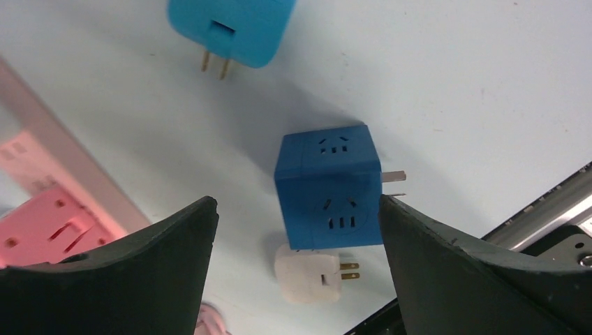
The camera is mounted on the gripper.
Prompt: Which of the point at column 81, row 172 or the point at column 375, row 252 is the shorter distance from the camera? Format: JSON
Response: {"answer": "point at column 81, row 172"}

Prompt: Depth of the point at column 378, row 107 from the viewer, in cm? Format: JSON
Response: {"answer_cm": 20.1}

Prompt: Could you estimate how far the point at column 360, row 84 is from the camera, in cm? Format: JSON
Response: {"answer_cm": 19.5}

